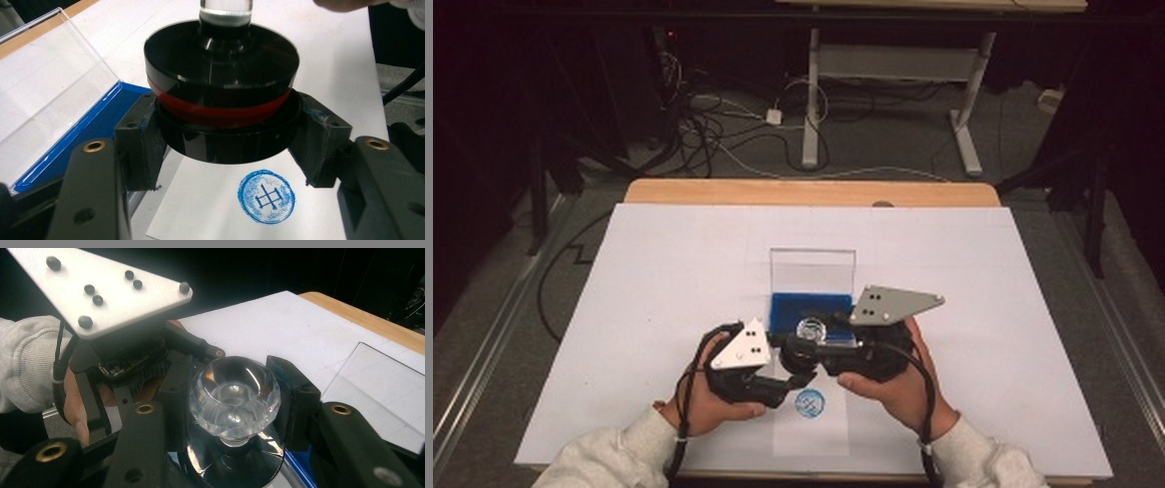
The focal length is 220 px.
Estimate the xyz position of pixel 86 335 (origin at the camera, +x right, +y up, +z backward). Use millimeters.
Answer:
(-56, 15, -96)

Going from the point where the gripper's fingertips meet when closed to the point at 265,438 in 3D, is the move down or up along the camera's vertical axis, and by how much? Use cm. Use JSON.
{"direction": "down", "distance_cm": 2.1}

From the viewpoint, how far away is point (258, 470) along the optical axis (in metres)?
0.09

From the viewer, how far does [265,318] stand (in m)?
0.47

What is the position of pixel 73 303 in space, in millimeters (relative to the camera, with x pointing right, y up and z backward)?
(-63, 30, -98)

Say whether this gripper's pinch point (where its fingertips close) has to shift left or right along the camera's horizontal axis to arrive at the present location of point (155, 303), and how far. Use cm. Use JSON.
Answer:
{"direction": "left", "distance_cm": 3.8}

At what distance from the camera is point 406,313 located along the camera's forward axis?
1.49 metres

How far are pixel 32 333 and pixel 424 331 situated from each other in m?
2.16

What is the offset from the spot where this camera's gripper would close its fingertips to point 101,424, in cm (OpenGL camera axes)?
(-7.2, -2.4, -1.2)

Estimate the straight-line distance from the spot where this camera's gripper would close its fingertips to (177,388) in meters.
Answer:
0.04

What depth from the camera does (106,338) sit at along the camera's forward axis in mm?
129

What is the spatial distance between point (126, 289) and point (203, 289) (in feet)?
3.46

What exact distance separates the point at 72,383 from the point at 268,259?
1403mm

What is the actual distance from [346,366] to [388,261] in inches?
52.17

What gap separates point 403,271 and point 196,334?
144.5 centimetres

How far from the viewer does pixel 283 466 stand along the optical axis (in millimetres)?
224

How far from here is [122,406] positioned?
13.4 centimetres

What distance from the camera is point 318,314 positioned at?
18.31 inches

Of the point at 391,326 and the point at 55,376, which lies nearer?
the point at 55,376

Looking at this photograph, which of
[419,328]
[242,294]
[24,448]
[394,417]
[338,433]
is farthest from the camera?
[419,328]

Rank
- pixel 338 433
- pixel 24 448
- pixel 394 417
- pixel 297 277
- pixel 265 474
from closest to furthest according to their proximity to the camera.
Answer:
pixel 338 433
pixel 265 474
pixel 394 417
pixel 24 448
pixel 297 277

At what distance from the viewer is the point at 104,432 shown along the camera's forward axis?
0.404 feet

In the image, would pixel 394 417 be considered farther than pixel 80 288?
Yes

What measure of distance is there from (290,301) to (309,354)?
21.1 cm

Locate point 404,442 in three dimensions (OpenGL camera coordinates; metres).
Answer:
(0.211, -0.081, -0.236)

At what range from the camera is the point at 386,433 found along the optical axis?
0.806 feet

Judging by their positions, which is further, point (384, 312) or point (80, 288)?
point (384, 312)
